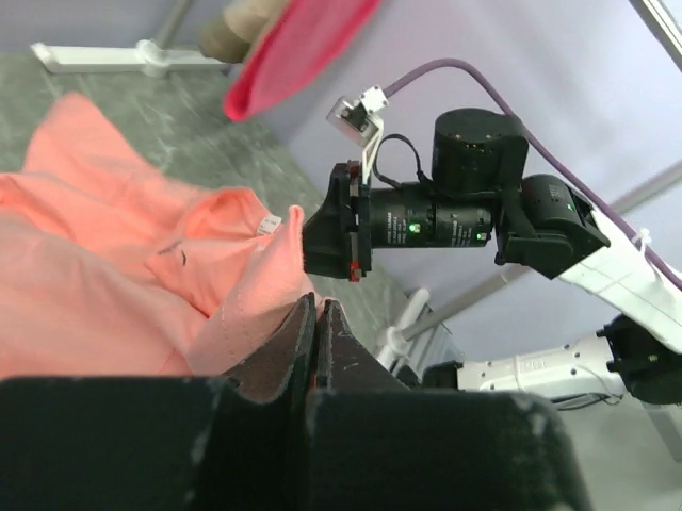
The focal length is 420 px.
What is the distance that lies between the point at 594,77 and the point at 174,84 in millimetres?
669

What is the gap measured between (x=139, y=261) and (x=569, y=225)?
0.405 meters

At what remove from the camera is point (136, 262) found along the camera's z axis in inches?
16.82

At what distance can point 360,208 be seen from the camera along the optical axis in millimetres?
354

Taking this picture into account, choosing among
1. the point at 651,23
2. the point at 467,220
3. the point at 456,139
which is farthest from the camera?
the point at 651,23

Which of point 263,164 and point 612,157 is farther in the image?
point 263,164

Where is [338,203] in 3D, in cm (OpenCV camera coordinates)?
(-0.1, -4.8, 36.9)

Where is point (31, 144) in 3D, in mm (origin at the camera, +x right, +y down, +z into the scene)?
(-367, -136, 492)

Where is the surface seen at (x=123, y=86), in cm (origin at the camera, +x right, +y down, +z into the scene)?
(-33.5, -26.6, 64.0)

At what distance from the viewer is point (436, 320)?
2.443 feet

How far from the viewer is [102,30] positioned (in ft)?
2.049

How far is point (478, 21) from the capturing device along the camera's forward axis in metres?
0.636

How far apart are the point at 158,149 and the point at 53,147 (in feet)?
0.512

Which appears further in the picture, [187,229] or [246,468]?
[187,229]

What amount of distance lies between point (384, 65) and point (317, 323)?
0.708 meters

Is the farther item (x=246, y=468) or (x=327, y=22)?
(x=327, y=22)

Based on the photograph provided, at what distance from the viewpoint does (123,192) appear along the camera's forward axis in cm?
47.3

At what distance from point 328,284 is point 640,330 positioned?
1.482 ft

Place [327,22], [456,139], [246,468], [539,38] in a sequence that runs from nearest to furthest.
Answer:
[246,468] < [456,139] < [327,22] < [539,38]

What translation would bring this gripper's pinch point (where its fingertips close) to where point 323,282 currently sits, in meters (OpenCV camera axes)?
(-0.022, 0.025, 0.582)

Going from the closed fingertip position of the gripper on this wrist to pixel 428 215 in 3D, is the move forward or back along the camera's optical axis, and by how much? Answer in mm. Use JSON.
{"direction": "forward", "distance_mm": 212}

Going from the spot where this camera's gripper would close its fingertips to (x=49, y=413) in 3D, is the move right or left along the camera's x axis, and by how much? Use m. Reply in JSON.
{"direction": "left", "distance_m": 0.017}

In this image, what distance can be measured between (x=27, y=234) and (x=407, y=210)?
0.348 meters

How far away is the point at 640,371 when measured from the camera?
1.500 feet

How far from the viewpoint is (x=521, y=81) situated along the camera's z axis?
2.117ft

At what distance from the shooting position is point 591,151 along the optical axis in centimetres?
64.2

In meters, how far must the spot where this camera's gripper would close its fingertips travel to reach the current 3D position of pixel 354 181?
0.224
